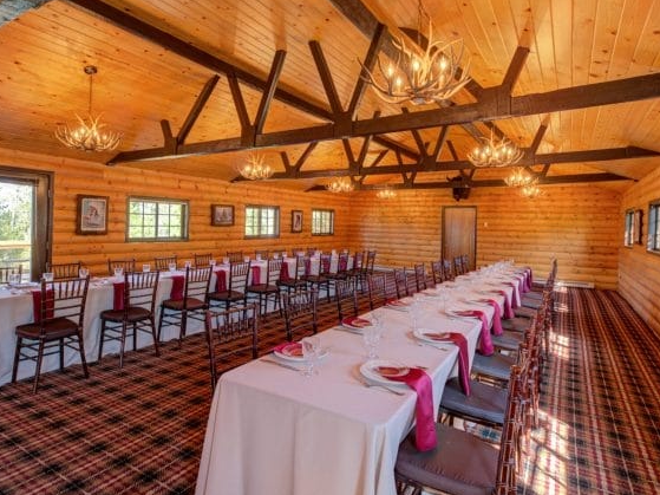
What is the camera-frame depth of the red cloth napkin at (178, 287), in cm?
519.1
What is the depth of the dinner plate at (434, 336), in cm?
269.7
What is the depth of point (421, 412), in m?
1.857
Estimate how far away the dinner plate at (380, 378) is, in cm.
207.3
